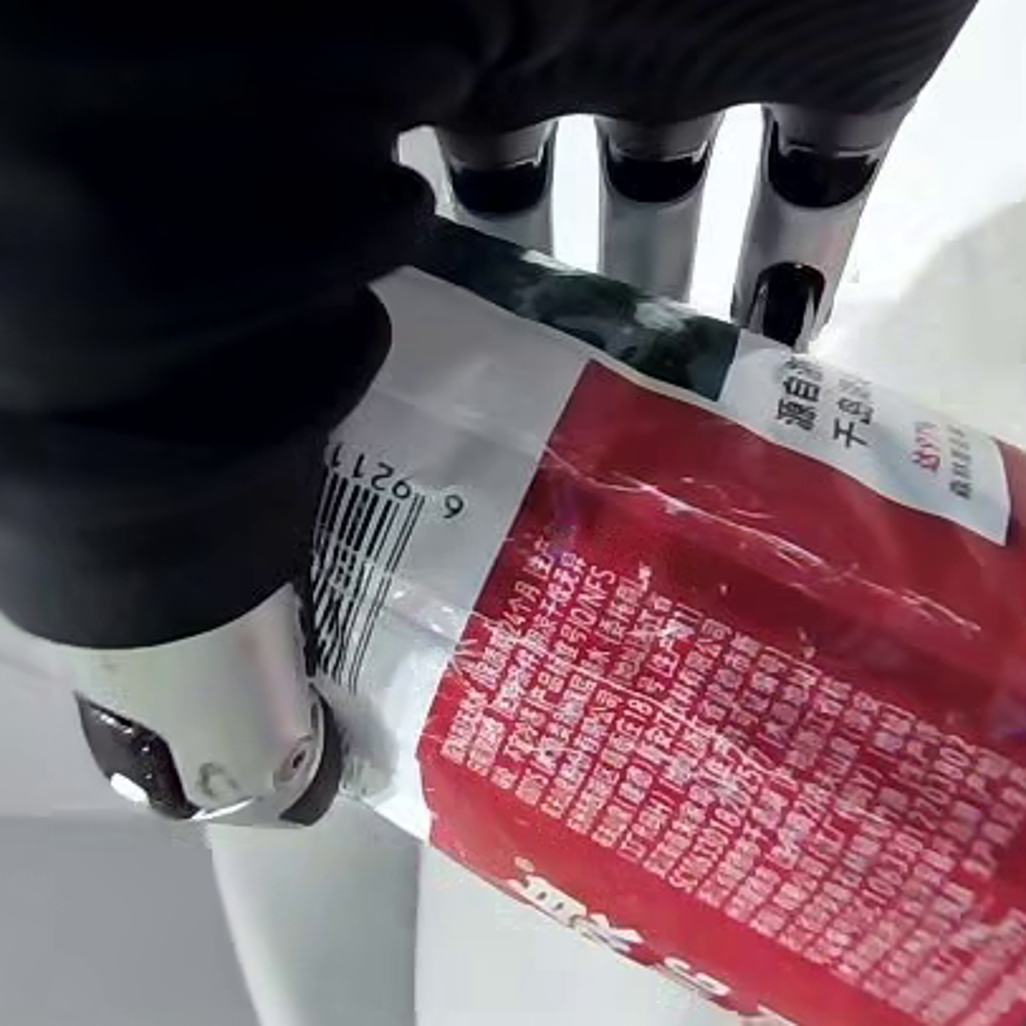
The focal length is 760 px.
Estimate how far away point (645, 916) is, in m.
0.076
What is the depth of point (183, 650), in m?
0.062
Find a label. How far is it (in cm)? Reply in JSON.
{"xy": [830, 718], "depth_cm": 6.7}
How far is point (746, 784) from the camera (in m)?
0.069
